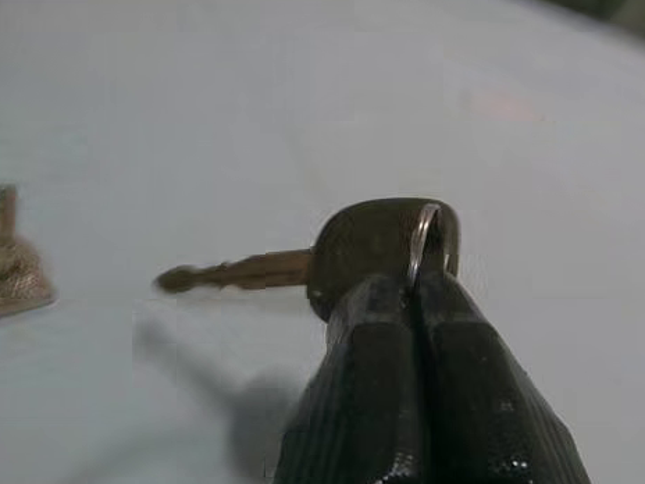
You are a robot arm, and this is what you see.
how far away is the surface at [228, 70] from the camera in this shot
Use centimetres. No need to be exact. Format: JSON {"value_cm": 28}
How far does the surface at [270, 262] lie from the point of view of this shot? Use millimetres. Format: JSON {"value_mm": 139}
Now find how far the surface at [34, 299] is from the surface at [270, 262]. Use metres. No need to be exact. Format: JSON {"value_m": 0.06}
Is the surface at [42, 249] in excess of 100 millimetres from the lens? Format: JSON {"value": true}
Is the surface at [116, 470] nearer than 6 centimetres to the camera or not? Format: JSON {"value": false}
